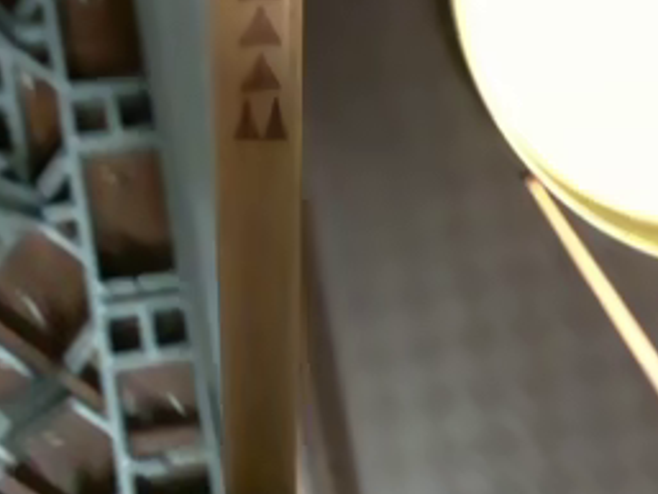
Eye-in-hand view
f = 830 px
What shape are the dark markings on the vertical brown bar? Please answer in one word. Triangular
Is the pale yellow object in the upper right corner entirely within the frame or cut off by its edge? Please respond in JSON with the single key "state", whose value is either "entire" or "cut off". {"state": "cut off"}
What's the camera's distance to the point at 259,175 in inches? A rough figure will do. Spell it out. three inches
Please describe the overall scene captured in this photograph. A light brown bar with dark markings runs vertically through the view, with a grey lattice-like structure to its left. To its right is a dark, greyish-brown surface, on which a thin, light-coloured stick lies near a pale yellow, round-edged object. The image is rather blurry.
What distance is the spot at pixel 157,16 from the camera at in inches? A rough figure will do. Spell it out. ten inches
